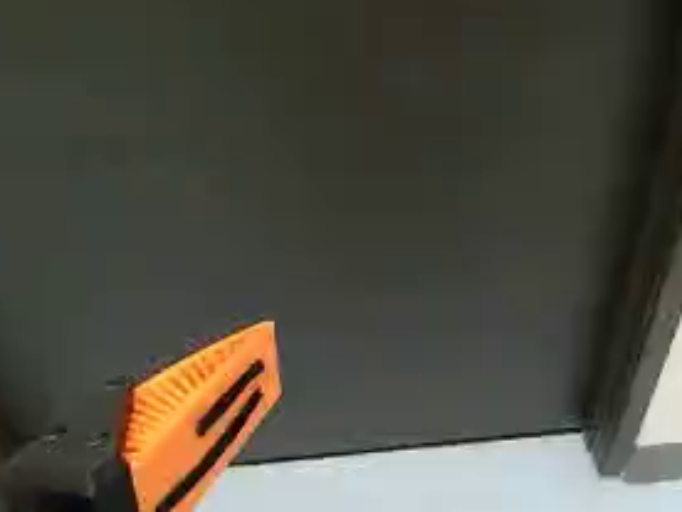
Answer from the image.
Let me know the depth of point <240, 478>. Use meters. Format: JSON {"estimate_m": 1.001}
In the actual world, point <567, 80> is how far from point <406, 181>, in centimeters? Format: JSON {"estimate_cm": 20.6}
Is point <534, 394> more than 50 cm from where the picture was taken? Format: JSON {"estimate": true}
